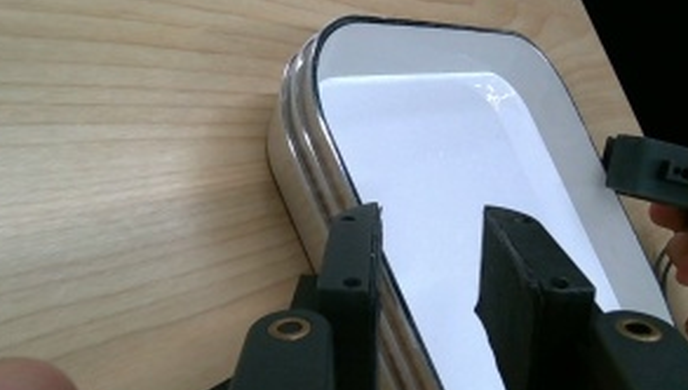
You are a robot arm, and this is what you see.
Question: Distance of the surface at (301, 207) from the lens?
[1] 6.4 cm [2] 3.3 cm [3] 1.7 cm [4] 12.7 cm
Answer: 4

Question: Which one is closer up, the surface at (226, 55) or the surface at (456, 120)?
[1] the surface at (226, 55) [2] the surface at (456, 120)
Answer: 1

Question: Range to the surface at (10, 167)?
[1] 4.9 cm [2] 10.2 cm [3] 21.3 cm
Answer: 2

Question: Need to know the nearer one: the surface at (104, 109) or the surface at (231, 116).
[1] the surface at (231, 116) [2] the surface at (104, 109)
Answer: 2

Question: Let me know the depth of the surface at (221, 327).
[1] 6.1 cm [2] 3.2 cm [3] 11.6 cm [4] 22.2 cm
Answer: 3

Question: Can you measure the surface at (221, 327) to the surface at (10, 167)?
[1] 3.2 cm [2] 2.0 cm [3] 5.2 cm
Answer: 3

